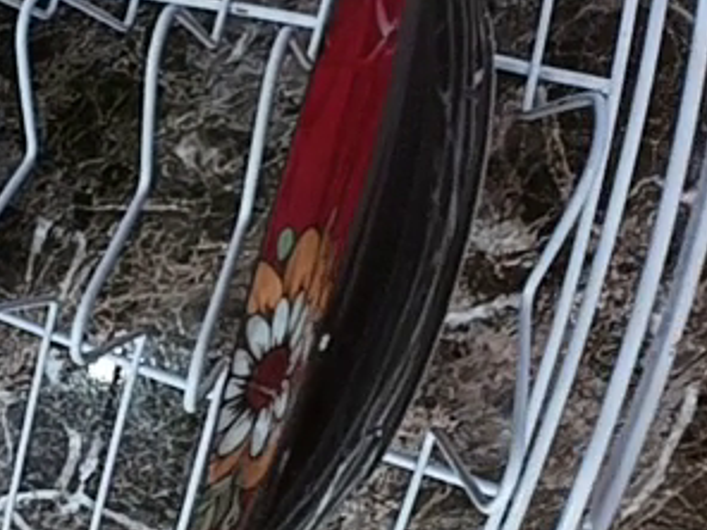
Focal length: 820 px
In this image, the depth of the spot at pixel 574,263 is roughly 208 millimeters.
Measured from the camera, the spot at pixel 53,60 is 267 millimeters away.
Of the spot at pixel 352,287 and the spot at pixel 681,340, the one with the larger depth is the spot at pixel 681,340.
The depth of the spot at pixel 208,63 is 253 millimeters.
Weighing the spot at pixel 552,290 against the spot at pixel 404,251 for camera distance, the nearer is the spot at pixel 404,251.
